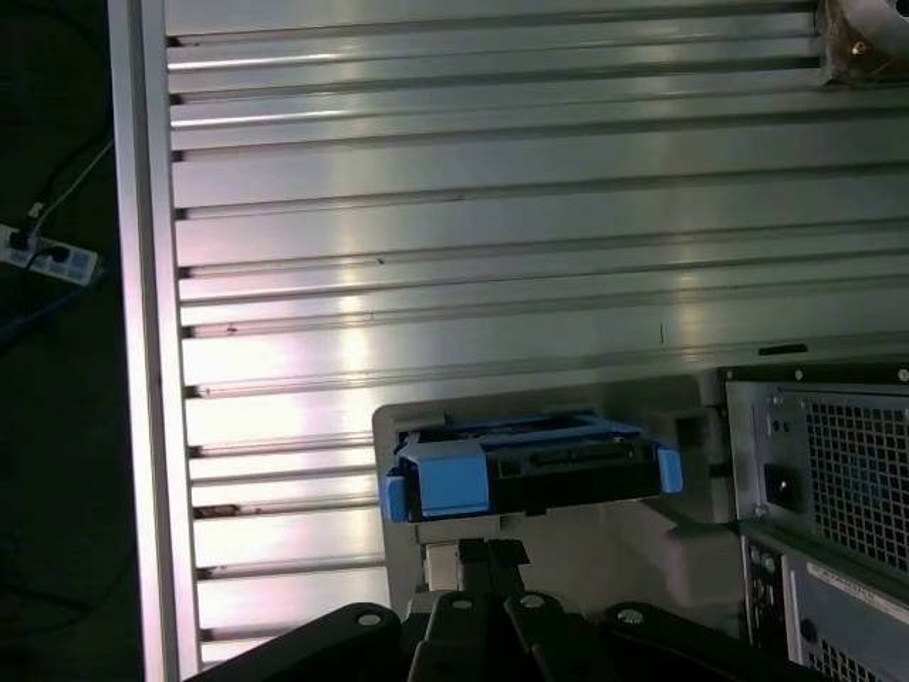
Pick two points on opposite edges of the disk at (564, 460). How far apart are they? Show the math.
Actual size ≈ 11.4 cm
Endpoints: (380, 481), (675, 448)
Size in the image = √((675 - 380)² + (481 - 448)²) = 297 px
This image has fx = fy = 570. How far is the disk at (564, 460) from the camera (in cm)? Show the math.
Distance = focal length × actual size / size in the image = 570 × 11.4 / 297 = 21.9 cm
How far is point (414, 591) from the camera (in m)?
0.359
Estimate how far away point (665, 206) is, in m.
0.384
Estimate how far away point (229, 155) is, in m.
0.380
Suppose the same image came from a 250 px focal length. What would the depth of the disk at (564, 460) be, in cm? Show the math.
Distance = focal length × actual size / size in the image = 250 × 11.4 / 297 = 9.6 cm
